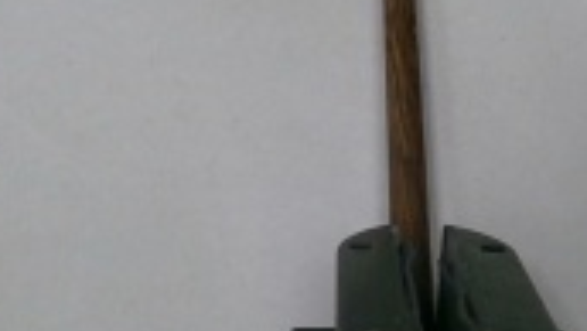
The depth of pixel (325, 107) is 127 mm.
The range from the camera to the thin rod at (401, 29) is 131 mm.
From the lens, pixel (469, 56) is about 127 mm away.
The estimated depth of pixel (312, 261) from the camera is 115 mm.
The camera sees pixel (247, 63) at a depth of 133 mm.
The camera sees pixel (237, 274) at a depth of 116 mm.
